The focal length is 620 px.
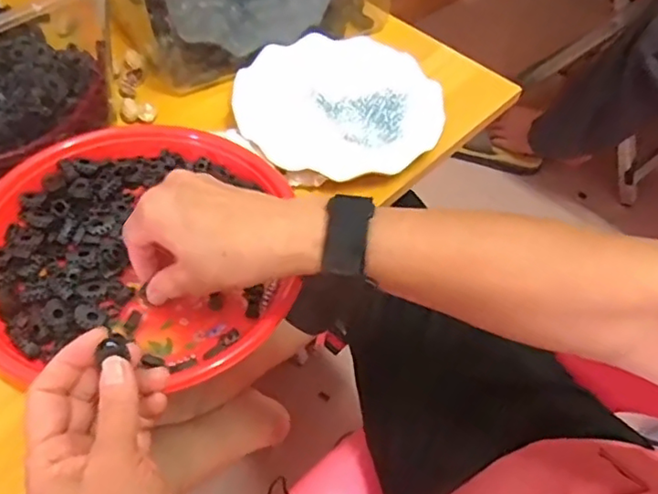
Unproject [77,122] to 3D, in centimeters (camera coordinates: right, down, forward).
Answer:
(-20.4, -9.9, 50.3)

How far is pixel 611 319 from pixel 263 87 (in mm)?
367

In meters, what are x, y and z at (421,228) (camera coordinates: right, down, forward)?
(0.050, -0.009, 0.340)

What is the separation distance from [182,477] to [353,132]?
1.278ft

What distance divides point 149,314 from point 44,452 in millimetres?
149

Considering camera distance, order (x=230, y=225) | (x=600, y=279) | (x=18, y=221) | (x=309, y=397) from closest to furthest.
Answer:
(x=600, y=279) < (x=230, y=225) < (x=18, y=221) < (x=309, y=397)

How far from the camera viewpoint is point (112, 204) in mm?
486

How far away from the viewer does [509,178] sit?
1.28 m

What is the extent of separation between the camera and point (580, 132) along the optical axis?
1.37 meters

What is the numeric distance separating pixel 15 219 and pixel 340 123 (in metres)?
0.28

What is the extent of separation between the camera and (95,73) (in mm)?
498

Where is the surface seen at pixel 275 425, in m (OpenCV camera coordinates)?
(-0.068, 0.225, 0.757)

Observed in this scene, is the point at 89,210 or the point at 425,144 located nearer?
the point at 89,210

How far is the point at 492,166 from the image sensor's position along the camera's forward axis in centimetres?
129.4

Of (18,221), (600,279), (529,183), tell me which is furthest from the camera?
(529,183)

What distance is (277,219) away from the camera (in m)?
0.35

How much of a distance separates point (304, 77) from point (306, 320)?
242mm

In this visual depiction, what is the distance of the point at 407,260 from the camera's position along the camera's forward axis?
13.45 inches

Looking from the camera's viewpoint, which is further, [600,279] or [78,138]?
[78,138]

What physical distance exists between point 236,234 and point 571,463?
0.27 metres

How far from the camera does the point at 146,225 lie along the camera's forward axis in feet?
1.21

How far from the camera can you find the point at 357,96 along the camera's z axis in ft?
1.94

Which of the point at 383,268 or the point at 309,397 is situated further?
the point at 309,397
